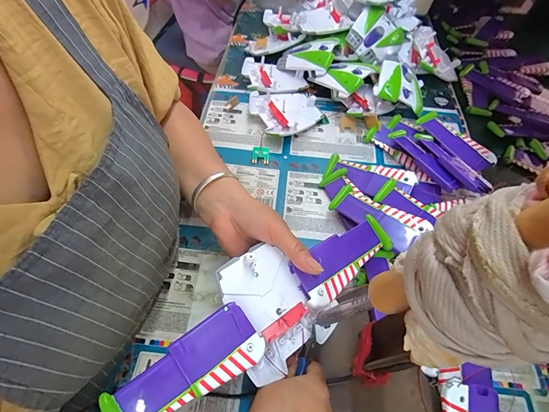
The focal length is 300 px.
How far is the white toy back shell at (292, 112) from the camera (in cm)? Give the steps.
Opposite edges: (249, 112), (323, 115)
Actual span ≈ 12.3 cm
Span in pixels = √((323 − 249)² + (115 − 112)²) = 74 px
Depth = focal length × actual span ÷ span in pixels = 300 × 12.3 ÷ 74 = 49.9 cm
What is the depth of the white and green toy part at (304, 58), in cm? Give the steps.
Opposite edges: (279, 59), (334, 58)
Actual span ≈ 10.0 cm
Span in pixels = √((334 − 279)² + (59 − 58)²) = 55 px
Depth = focal length × actual span ÷ span in pixels = 300 × 10.0 ÷ 55 = 54.5 cm
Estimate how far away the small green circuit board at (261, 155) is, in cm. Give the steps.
Opposite edges: (264, 146), (264, 164)
Actual span ≈ 2.7 cm
Span in pixels = 164 − 146 = 18 px
Depth = focal length × actual span ÷ span in pixels = 300 × 2.7 ÷ 18 = 45.0 cm
